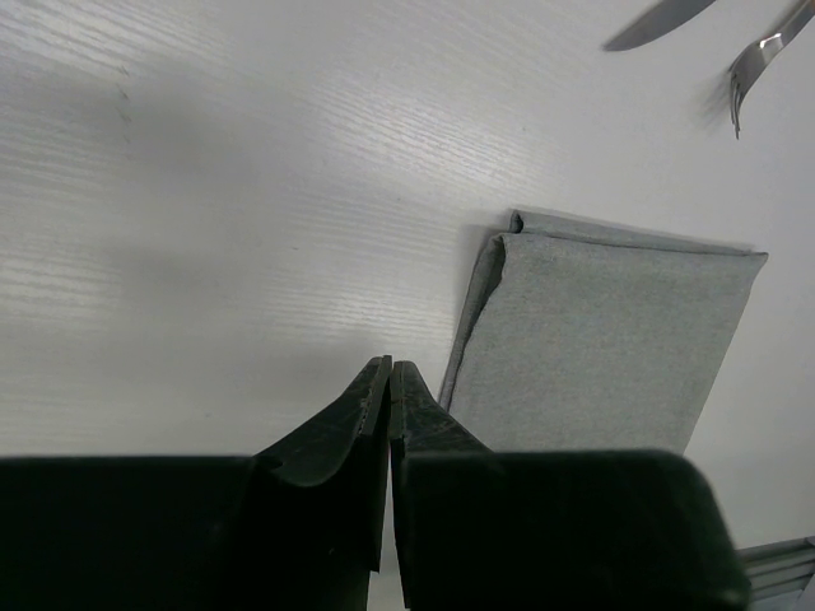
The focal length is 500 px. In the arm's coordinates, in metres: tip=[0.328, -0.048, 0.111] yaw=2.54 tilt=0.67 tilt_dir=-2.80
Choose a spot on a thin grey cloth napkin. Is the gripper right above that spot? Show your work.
Thin grey cloth napkin: at (595, 334)
Where the gripper would land: (307, 277)
Gap right in the image ≈ 0.188 m
Gap up in the image ≈ -0.064 m
Image right, in the arm's axes = (cos(yaw), sin(yaw)) = (cos(2.54), sin(2.54)) = (-0.824, 0.566)
Image up, in the arm's axes = (-sin(yaw), cos(yaw)) = (-0.566, -0.824)
Move = gap right × image right + gap up × image up = 0.188 × (-0.824, 0.566) + (-0.064) × (-0.566, -0.824) = (-0.119, 0.159) m
Target = tip + move = (0.328, -0.048) + (-0.119, 0.159) = (0.209, 0.111) m
Distance to move = √((-0.119)² + 0.159²) = 0.199 m
Lined up (within 0.02 m)? 0.199 ≥ 0.02, so no
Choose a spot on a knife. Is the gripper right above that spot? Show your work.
Knife: at (660, 19)
Where the gripper would land: (307, 277)
Gap right in the image ≈ 0.201 m
Gap up in the image ≈ 0.120 m
Image right, in the arm's axes = (cos(yaw), sin(yaw)) = (cos(2.54), sin(2.54)) = (-0.824, 0.566)
Image up, in the arm's axes = (-sin(yaw), cos(yaw)) = (-0.566, -0.824)
Move = gap right × image right + gap up × image up = 0.201 × (-0.824, 0.566) + 0.120 × (-0.566, -0.824) = (-0.234, 0.015) m
Target = tip + move = (0.328, -0.048) + (-0.234, 0.015) = (0.094, -0.033) m
Distance to move = √((-0.234)² + 0.015²) = 0.234 m
Lined up (within 0.02 m)? 0.234 ≥ 0.02, so no
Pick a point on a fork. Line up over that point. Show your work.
Fork: at (754, 60)
Where the gripper would land: (307, 277)
Gap right in the image ≈ 0.285 m
Gap up in the image ≈ 0.104 m
Image right, in the arm's axes = (cos(yaw), sin(yaw)) = (cos(2.54), sin(2.54)) = (-0.824, 0.566)
Image up, in the arm's axes = (-sin(yaw), cos(yaw)) = (-0.566, -0.824)
Move = gap right × image right + gap up × image up = 0.285 × (-0.824, 0.566) + 0.104 × (-0.566, -0.824) = (-0.294, 0.076) m
Target = tip + move = (0.328, -0.048) + (-0.294, 0.076) = (0.034, 0.028) m
Distance to move = √((-0.294)² + 0.076²) = 0.304 m
Lined up already (within 0.02 m)? 0.304 ≥ 0.02, so no
